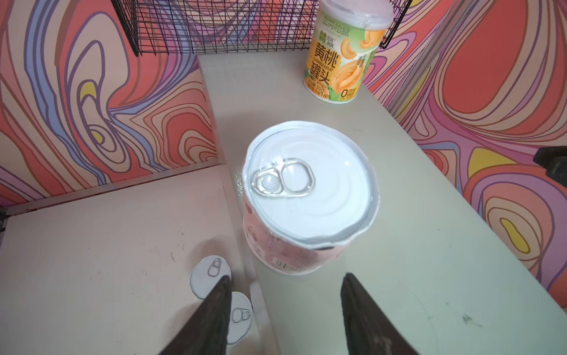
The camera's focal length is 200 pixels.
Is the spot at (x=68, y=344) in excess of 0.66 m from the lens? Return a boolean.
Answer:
false
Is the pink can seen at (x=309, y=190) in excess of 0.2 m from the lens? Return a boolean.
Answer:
false
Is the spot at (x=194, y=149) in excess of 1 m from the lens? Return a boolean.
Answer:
false
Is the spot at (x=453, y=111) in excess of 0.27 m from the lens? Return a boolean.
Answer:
true
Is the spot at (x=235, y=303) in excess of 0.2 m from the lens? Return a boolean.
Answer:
true
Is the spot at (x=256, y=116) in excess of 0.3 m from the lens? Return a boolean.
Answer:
false
